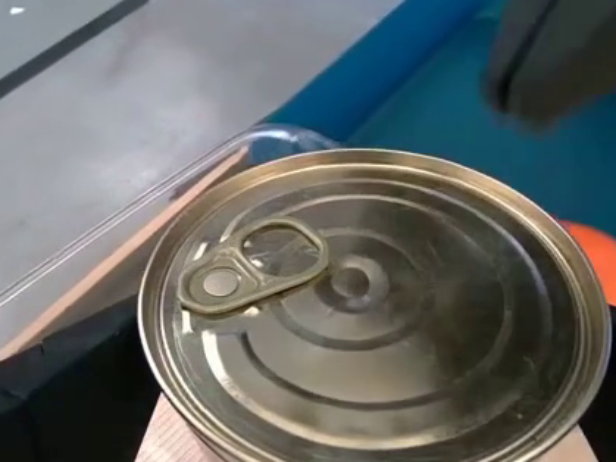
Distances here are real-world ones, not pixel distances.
the spot at pixel column 338, row 133 → the spot at pixel column 318, row 353 length: 23 centimetres.
the spot at pixel column 584, row 175 z-depth: 30 centimetres.
depth at the spot at pixel column 338, row 133: 30 centimetres.
the spot at pixel column 318, row 353 z-depth: 8 centimetres.
deeper of the spot at pixel column 409, row 189 and the spot at pixel column 341, row 114: The spot at pixel column 341, row 114.
